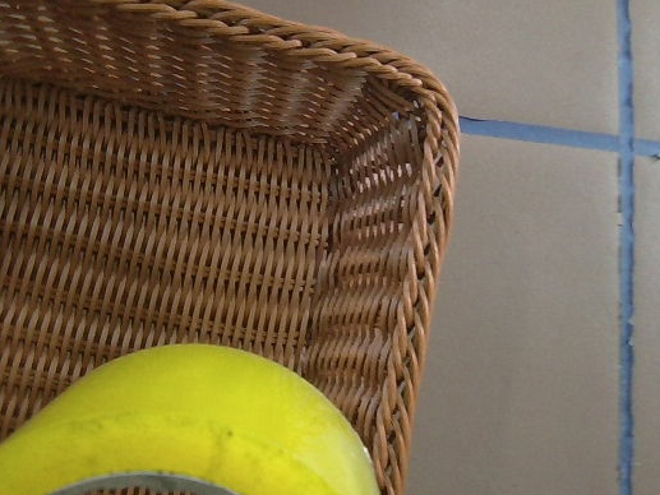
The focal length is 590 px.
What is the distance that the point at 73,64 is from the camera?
269mm

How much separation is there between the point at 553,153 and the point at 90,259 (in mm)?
254

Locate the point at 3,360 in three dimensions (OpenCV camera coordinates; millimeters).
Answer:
(-148, 51, 265)

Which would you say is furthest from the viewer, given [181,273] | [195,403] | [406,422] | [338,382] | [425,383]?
[425,383]

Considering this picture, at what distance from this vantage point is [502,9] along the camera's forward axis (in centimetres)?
34.3

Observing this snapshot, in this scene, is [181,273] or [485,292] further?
[485,292]

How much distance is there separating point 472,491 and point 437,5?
0.867ft

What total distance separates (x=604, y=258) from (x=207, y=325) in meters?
0.22

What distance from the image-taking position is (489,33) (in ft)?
1.11

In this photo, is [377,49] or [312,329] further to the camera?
[312,329]

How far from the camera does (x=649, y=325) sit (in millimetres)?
338

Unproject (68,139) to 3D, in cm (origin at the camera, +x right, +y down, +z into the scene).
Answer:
(-12.5, -5.1, 28.1)

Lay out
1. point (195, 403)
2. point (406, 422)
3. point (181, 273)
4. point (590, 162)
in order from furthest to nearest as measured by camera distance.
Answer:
1. point (590, 162)
2. point (181, 273)
3. point (406, 422)
4. point (195, 403)

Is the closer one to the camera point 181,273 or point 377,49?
point 377,49

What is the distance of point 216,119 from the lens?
0.29 m

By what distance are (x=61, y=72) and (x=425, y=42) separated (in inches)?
7.44

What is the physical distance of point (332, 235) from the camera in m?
0.29

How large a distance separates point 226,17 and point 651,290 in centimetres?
27.2

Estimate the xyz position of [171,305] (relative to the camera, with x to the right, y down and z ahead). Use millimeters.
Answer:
(-76, 28, 283)

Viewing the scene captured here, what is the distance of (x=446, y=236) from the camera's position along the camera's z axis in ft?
0.81

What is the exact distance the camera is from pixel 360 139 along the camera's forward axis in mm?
288

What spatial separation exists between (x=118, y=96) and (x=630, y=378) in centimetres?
30.8

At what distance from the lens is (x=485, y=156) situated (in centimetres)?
33.1
